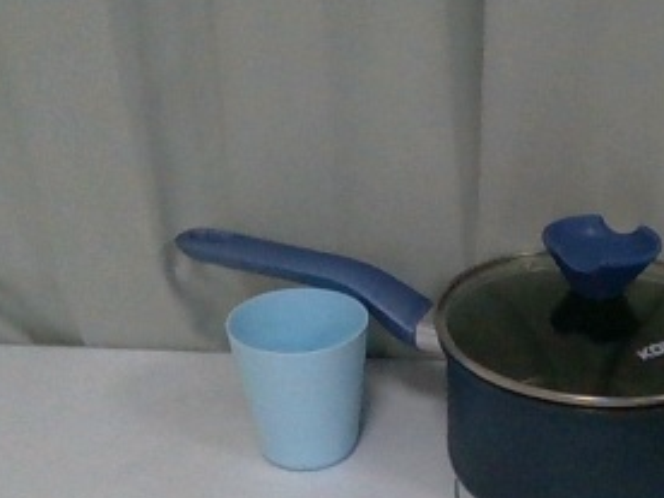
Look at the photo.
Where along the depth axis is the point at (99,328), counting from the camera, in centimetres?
66.6

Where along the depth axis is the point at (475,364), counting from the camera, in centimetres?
46.8

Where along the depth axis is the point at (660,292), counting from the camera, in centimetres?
51.6

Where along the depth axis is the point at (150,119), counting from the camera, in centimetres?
58.3

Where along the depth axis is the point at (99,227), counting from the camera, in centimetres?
61.6

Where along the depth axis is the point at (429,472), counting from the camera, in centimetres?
53.9

